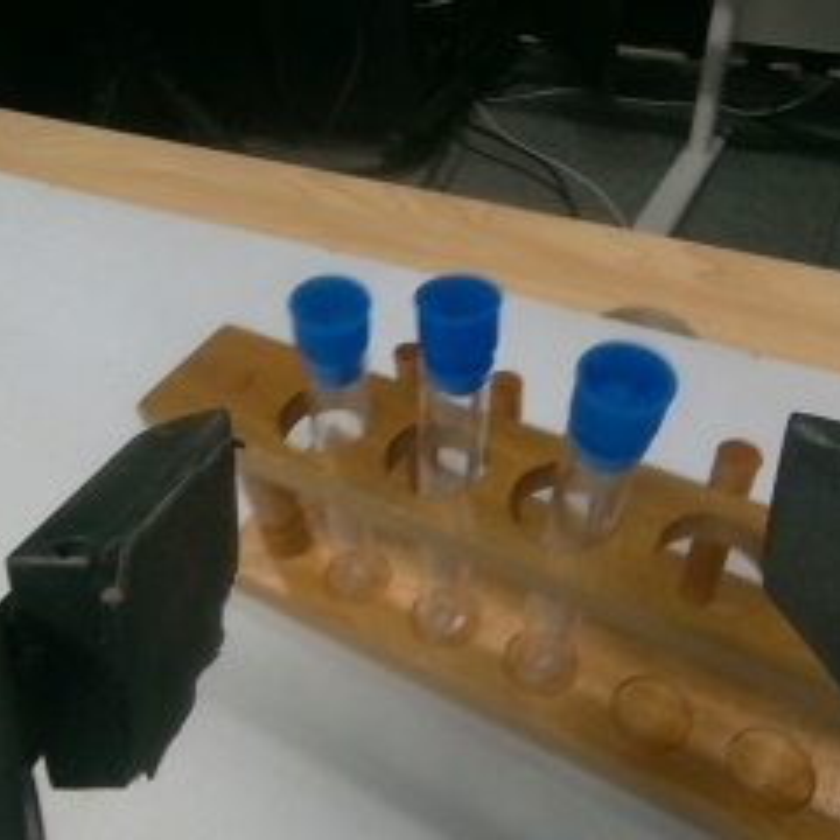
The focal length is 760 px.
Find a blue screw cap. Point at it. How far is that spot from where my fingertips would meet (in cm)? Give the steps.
Where the fingertips would meet: at (486, 463), depth ≈ 11.2 cm
Blue screw cap: at (624, 390), depth ≈ 12.6 cm
Forward = object depth - fingertip depth = 12.6 - 11.2 = 1.4 cm
Right of the fingertips ≈ 2.4 cm
Down from the fingertips ≈ -1.1 cm
Straight-line distance = √(forward² + right² + down²) = √(1.4² + 2.4² + (-1.1)²) = 3.0 cm
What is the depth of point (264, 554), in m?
0.239
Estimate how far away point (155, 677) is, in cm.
7.0
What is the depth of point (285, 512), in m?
0.223
